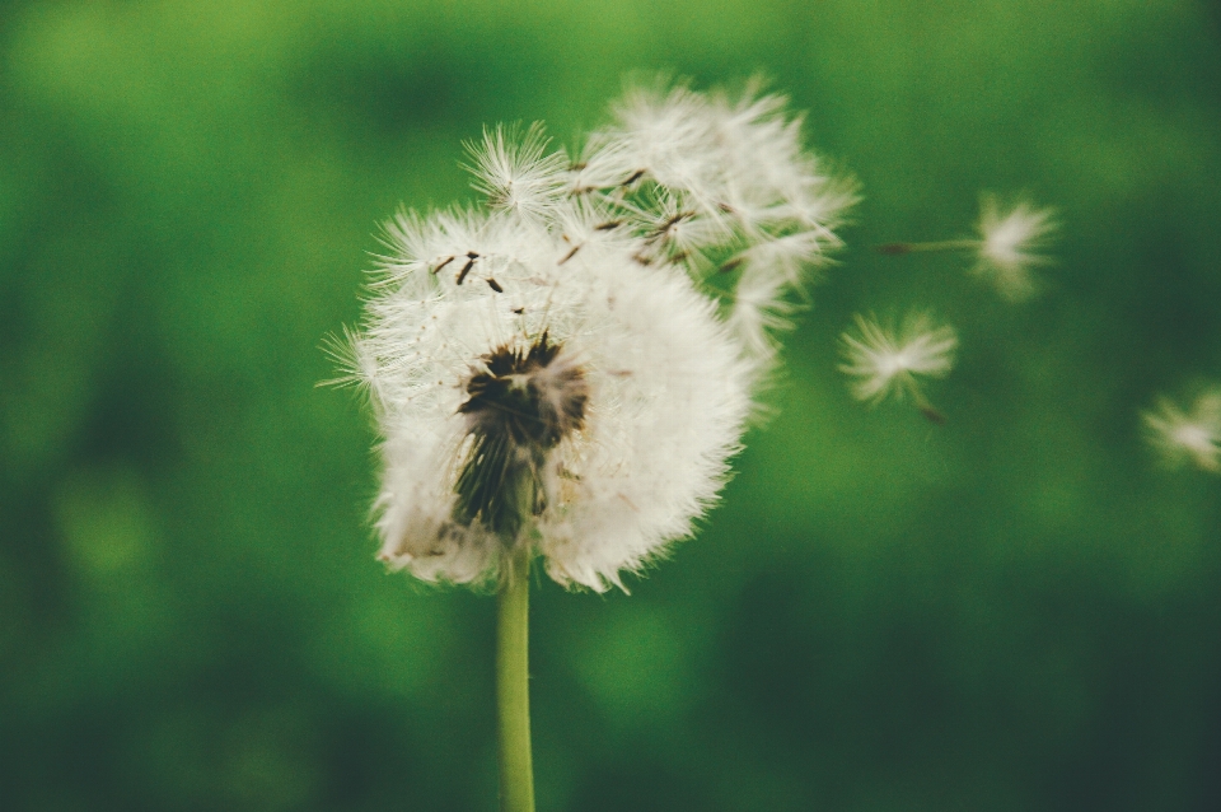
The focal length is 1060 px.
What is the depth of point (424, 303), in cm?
9.4
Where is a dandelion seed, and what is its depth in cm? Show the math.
Pixel: (999, 247)
Edges: (875, 250), (1046, 245)
Span in pixels = √((1046 − 875)² + (250 − 245)²) = 171 px
Physical span ≈ 1.8 cm
Depth = focal length × physical span ÷ span in pixels = 1060 × 1.8 ÷ 171 = 11.2 cm
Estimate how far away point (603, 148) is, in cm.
9.4
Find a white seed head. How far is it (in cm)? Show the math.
Pixel: (584, 336)
Edges: (393, 565), (779, 99)
Span in pixels = √((779 − 393)² + (565 − 99)²) = 605 px
Physical span ≈ 5.2 cm
Depth = focal length × physical span ÷ span in pixels = 1060 × 5.2 ÷ 605 = 9.1 cm
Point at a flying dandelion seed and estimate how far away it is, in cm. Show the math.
Pixel: (897, 359)
Edges: (840, 365), (953, 357)
Span in pixels = √((953 − 840)² + (365 − 357)²) = 113 px
Physical span ≈ 1.2 cm
Depth = focal length × physical span ÷ span in pixels = 1060 × 1.2 ÷ 113 = 11.3 cm
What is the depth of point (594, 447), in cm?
9.0
